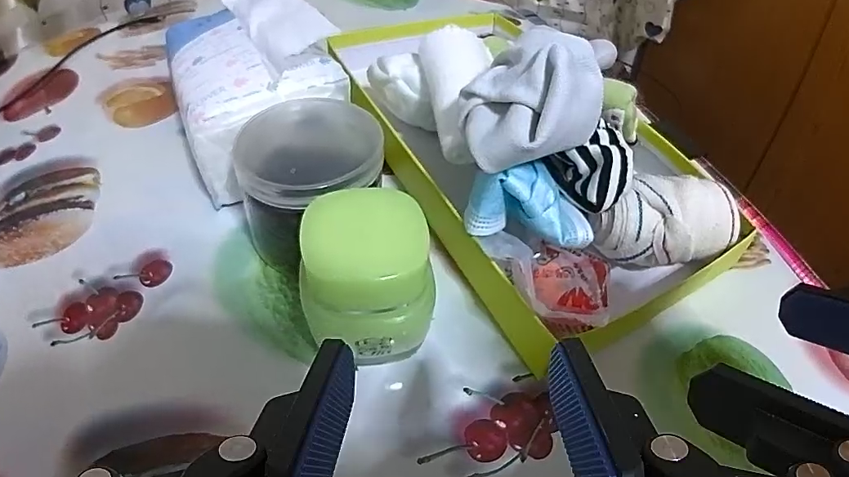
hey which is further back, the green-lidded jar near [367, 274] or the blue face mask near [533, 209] The blue face mask.
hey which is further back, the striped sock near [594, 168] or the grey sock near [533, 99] The striped sock.
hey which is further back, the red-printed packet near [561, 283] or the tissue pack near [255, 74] The tissue pack.
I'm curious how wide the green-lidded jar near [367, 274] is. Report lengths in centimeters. It's about 4.8 cm across.
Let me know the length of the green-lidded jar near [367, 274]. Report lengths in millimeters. My estimate is 70 mm.
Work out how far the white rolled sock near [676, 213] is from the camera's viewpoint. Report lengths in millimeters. The white rolled sock near [676, 213] sits about 226 mm away.
